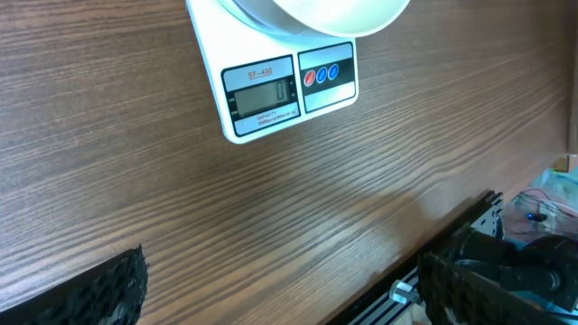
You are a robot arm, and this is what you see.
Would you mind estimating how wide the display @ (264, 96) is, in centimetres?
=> 1.9
